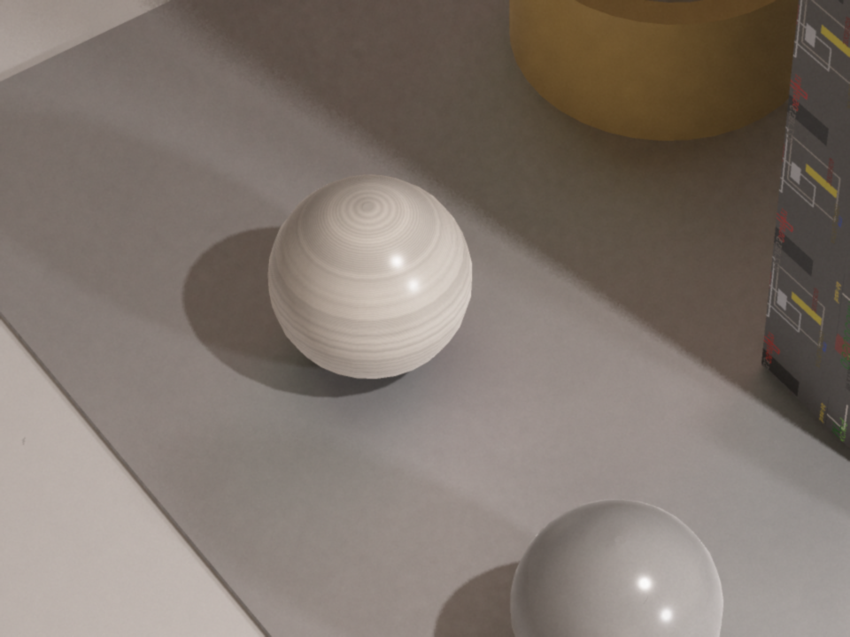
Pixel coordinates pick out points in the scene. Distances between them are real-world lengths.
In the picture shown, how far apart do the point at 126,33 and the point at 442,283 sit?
17.7 centimetres

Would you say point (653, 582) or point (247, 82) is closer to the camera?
point (653, 582)

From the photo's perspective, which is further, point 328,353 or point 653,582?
point 328,353

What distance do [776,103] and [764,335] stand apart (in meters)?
0.103

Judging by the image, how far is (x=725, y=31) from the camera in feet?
3.312

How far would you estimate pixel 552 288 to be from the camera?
39.44 inches

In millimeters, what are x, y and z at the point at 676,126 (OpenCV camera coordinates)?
(75, -57, 1036)

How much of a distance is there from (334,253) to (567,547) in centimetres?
11.6

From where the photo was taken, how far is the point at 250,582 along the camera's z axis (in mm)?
933

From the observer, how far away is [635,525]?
87.7 centimetres

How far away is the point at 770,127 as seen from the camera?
1044 mm

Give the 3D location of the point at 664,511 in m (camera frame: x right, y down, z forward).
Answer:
(0.061, 0.049, 0.891)

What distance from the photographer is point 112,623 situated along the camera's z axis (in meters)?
0.927

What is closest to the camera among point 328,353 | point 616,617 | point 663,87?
point 616,617

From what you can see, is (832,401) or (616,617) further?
(832,401)

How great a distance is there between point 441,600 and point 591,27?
18.7 cm

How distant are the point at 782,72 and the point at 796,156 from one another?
0.131 meters

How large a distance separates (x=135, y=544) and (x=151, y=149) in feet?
0.483

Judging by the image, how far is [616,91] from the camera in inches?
40.52

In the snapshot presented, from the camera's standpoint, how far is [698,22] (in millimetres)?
1005

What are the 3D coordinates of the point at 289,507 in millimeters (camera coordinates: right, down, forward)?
(-37, 52, 950)

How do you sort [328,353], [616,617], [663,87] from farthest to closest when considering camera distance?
[663,87] → [328,353] → [616,617]

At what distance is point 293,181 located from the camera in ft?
3.380
